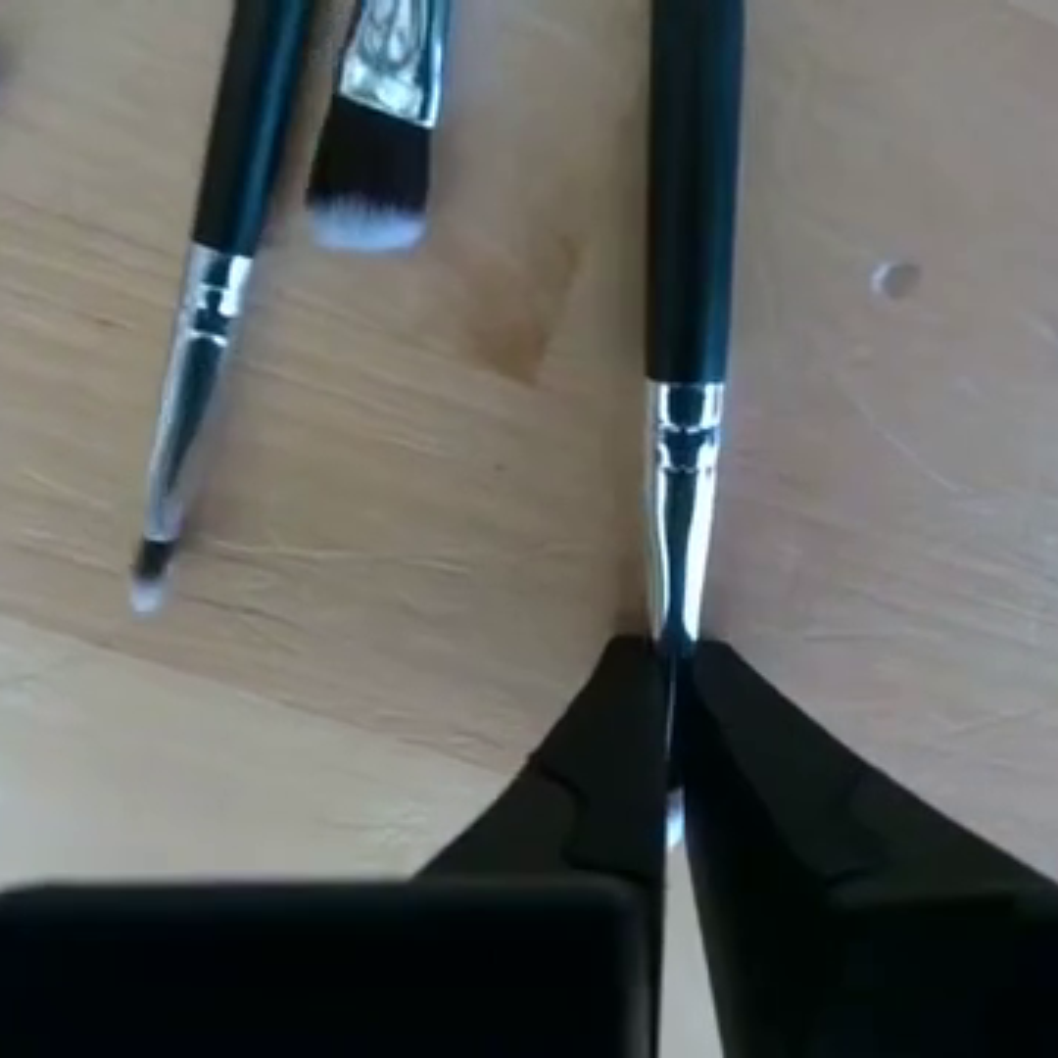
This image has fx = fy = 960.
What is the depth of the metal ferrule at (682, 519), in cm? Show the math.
True span ≈ 2.8 cm
Endpoints: (679, 651), (687, 386)
Apparent span = √((687 - 679)² + (651 - 386)²) = 265 px
Depth = focal length × true span / apparent span = 960 × 2.8 / 265 = 10.1 cm
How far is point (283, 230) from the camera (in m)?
0.087
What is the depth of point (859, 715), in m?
0.108
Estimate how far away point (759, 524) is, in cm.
9.8
